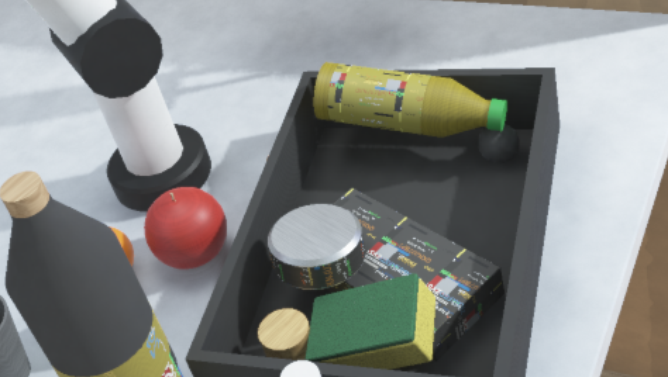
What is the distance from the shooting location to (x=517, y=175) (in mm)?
1042

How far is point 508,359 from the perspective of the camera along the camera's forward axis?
31.60 inches

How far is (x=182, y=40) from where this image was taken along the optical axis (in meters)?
1.349

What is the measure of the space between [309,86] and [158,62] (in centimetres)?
17.3

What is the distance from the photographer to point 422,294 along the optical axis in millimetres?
876

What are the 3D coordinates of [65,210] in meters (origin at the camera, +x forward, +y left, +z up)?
(0.714, 0.187, -0.016)

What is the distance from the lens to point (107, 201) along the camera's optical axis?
1.144 meters

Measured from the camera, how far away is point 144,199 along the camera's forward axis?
3.603ft

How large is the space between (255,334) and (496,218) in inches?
9.94

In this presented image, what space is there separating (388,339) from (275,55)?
0.529 metres

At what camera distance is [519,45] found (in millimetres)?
1193

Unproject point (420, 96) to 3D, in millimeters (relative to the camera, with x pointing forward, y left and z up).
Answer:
(1018, -84, 90)

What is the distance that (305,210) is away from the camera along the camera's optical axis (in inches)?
37.82

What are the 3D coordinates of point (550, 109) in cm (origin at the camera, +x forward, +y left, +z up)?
(100.6, -20.3, 7.6)

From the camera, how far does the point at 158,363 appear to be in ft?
2.621
